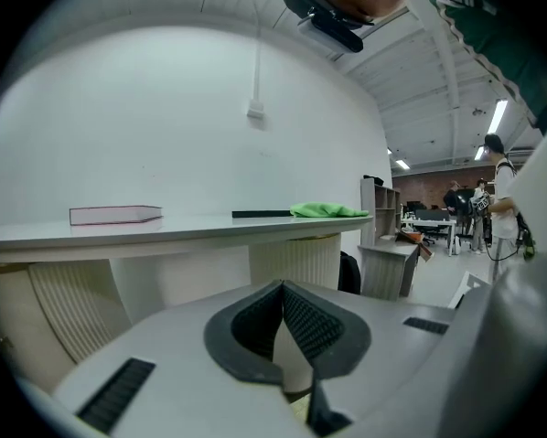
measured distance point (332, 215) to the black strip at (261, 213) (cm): 16
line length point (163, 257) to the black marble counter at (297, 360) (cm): Not in the image.
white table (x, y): (168, 230)
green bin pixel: Green bin not found.
